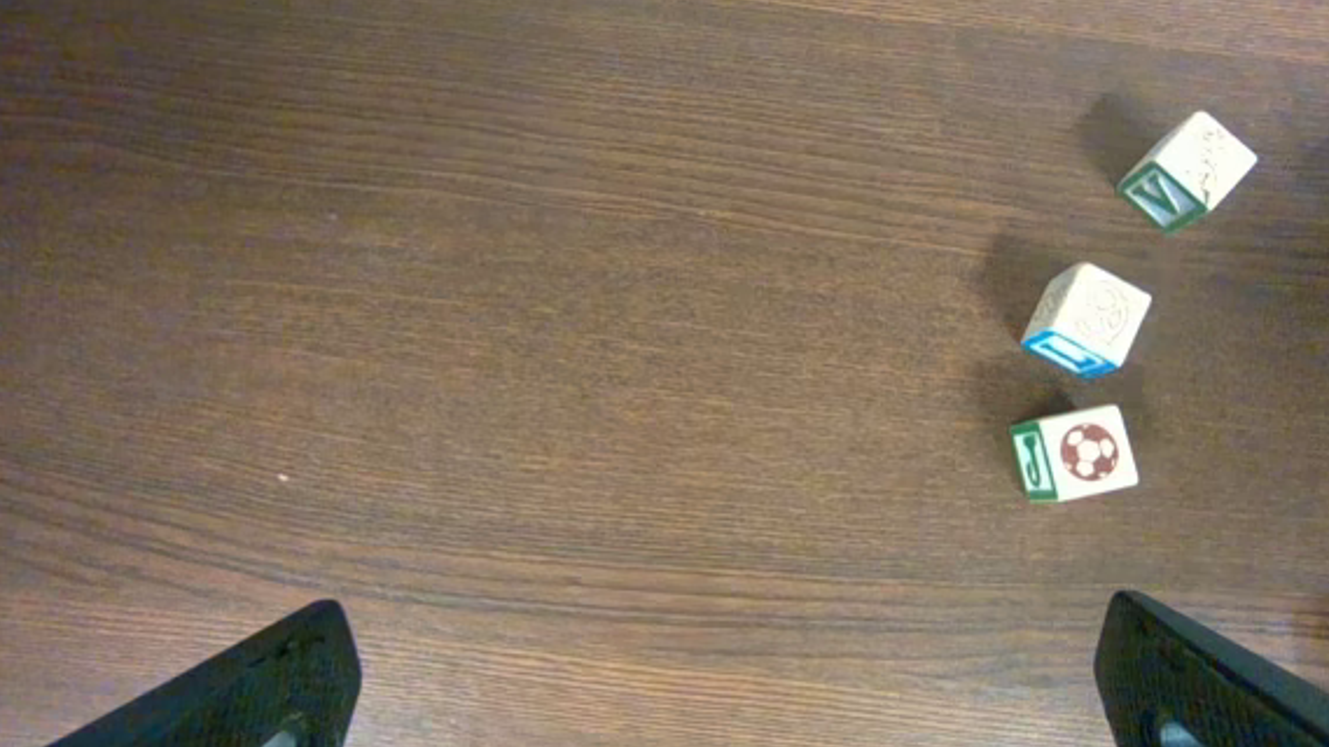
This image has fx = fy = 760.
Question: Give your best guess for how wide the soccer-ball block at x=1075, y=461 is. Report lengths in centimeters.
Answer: The soccer-ball block at x=1075, y=461 measures 3.9 centimeters across.

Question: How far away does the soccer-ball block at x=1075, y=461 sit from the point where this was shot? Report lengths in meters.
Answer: Along the camera's viewing axis, the soccer-ball block at x=1075, y=461 is 0.273 meters out.

